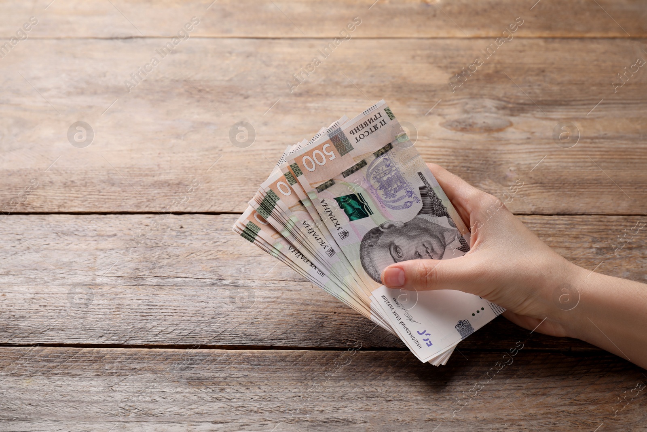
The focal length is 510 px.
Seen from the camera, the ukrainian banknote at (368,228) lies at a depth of 27 centimetres.
